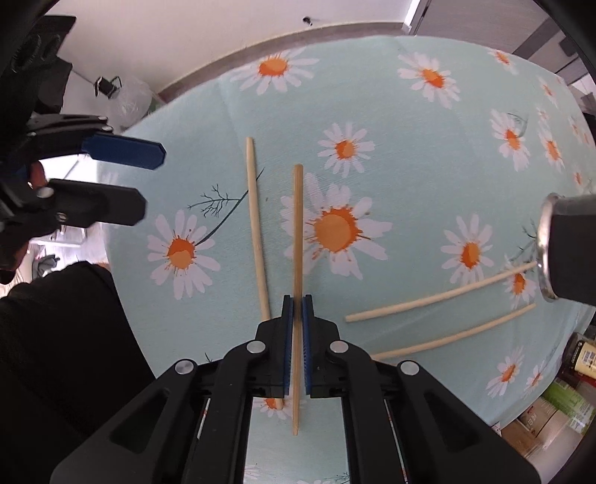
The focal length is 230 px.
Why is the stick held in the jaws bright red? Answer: It isn't red; the stick in the jaws is a light, natural wood color.
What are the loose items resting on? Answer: They are on a table covered with a pale blue-green cloth printed with white and orange daisies.
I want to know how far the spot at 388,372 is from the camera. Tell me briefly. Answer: 6.5 cm.
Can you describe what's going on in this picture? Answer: A black gripper holds a thin wooden stick over a table where more sticks lie near a dark container with a metallic rim, while another gripper reaches in from the left.
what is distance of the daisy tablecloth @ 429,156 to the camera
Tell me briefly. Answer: About 12.9 cm.
